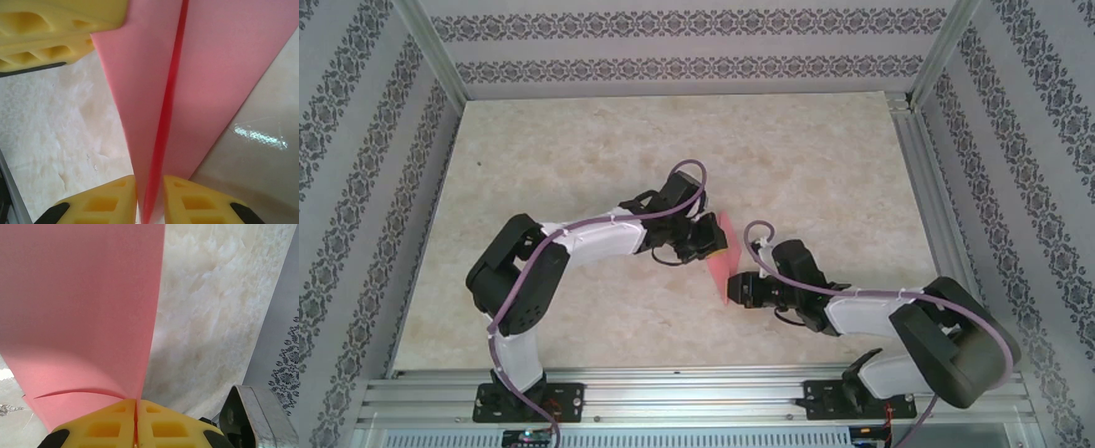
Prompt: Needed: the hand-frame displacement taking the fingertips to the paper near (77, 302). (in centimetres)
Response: left by 3.5 centimeters, up by 3.6 centimeters and forward by 4.7 centimeters

